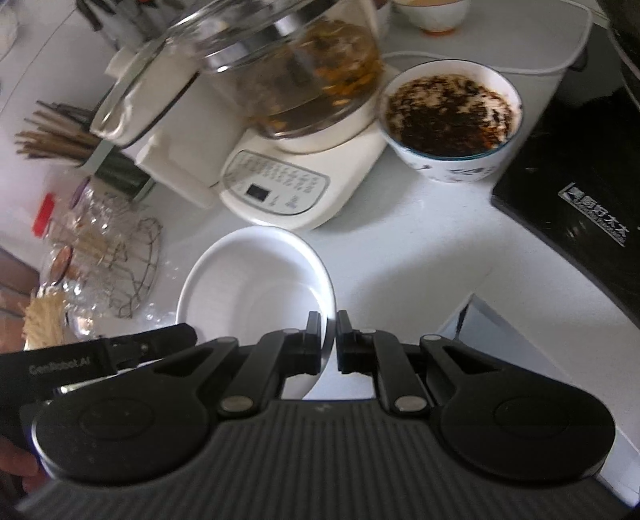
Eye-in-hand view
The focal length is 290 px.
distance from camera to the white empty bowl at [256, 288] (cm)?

~17.8 cm

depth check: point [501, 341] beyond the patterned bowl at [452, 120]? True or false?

False

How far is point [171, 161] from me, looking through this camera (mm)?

~265 mm

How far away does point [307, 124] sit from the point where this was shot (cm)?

~23.4 cm

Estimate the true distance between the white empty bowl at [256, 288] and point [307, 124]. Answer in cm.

~14.3 cm

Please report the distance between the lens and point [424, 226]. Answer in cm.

~23.5 cm

